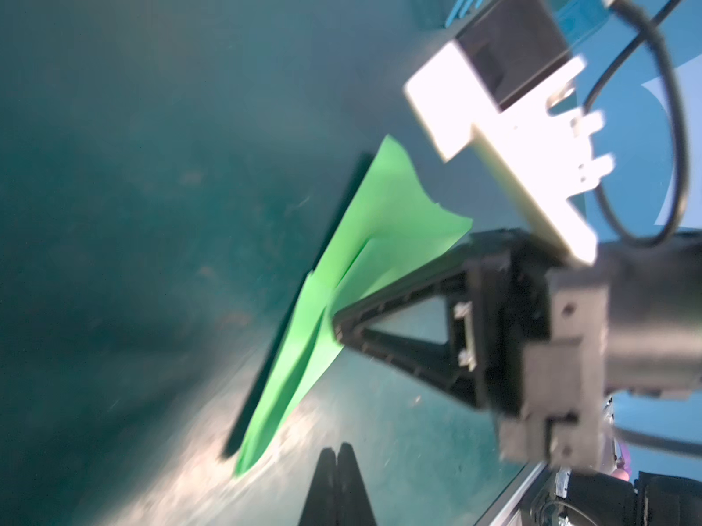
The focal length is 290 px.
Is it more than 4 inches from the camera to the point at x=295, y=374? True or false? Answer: True
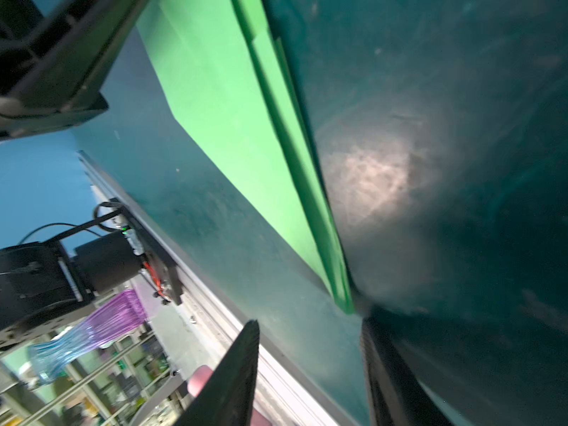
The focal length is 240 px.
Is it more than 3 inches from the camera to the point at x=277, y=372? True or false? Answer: True
